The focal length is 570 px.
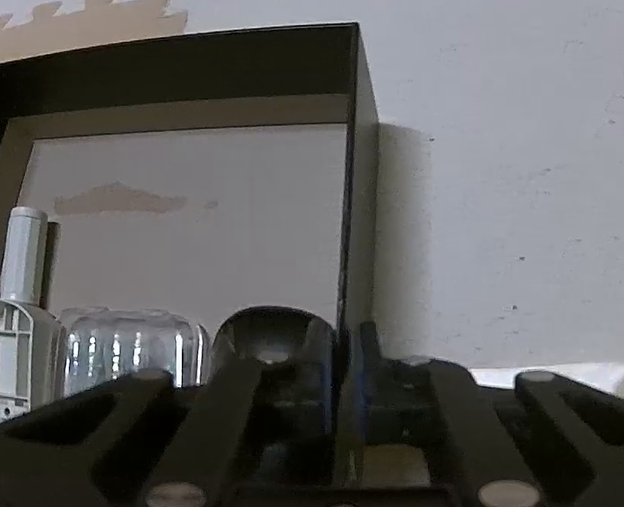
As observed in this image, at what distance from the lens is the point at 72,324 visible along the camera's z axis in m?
0.240

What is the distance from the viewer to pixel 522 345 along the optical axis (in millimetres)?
208

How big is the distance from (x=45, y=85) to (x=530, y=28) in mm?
236

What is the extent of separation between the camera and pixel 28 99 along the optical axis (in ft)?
0.816

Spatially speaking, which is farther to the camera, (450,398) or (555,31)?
(555,31)

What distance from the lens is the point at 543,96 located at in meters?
0.237

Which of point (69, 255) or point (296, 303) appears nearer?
point (296, 303)

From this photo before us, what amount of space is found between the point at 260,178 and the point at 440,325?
100 millimetres

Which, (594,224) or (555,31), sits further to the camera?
(555,31)

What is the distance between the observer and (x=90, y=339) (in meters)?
0.230

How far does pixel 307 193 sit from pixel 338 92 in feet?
0.148

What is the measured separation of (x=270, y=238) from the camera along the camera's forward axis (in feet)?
0.786

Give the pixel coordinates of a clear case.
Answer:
[135, 347]

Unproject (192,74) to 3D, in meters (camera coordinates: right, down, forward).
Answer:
(-0.050, -0.073, 0.224)

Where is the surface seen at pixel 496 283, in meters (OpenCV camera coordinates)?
(0.073, 0.013, 0.217)

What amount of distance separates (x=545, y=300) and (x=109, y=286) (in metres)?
0.188

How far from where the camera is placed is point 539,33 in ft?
0.810

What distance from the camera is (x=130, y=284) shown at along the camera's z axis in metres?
0.248
